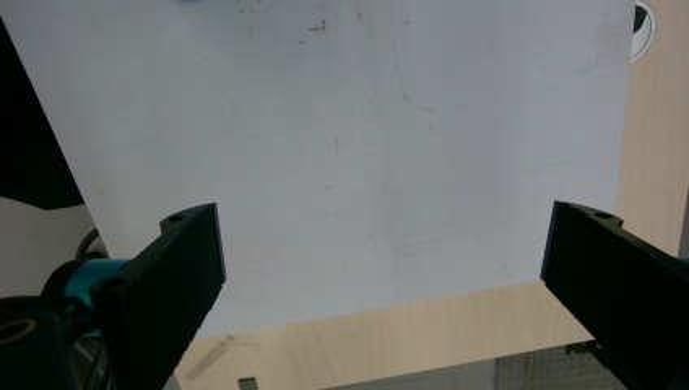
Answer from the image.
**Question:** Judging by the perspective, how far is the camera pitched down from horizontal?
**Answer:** 72 degrees

